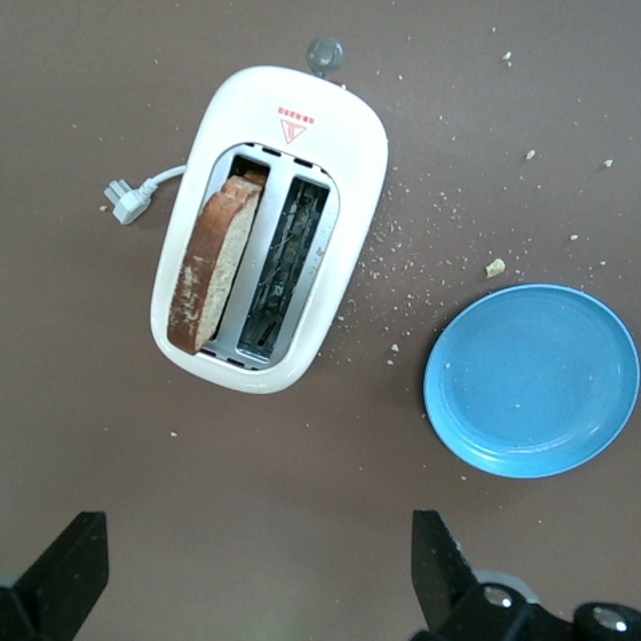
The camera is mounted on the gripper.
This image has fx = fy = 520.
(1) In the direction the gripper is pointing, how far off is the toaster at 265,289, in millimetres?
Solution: Around 210 millimetres.
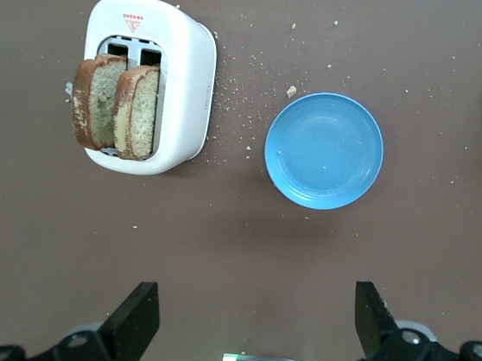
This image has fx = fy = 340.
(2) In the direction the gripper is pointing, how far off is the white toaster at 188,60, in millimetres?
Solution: Around 270 millimetres.
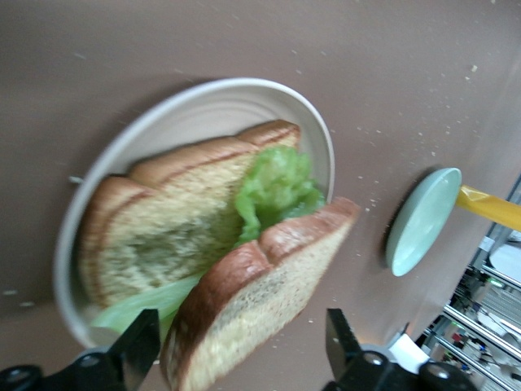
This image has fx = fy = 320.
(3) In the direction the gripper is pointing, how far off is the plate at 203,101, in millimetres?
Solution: Around 10 millimetres.
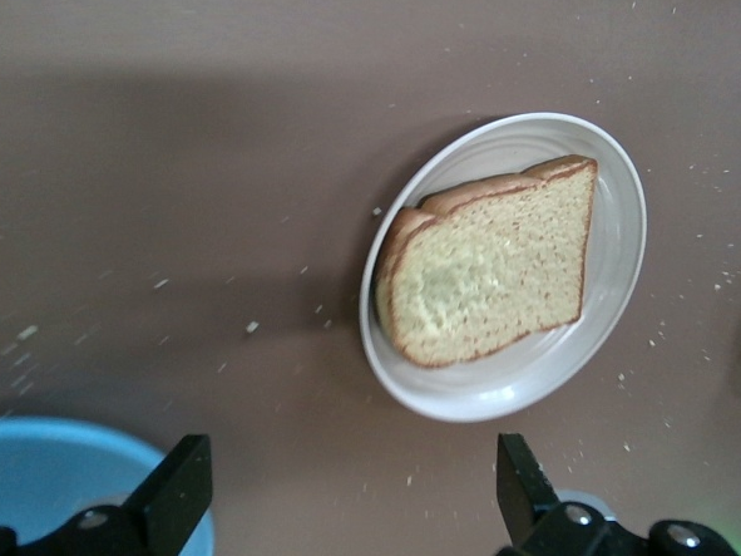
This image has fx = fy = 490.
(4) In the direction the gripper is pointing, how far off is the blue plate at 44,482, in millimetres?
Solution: Around 77 millimetres.
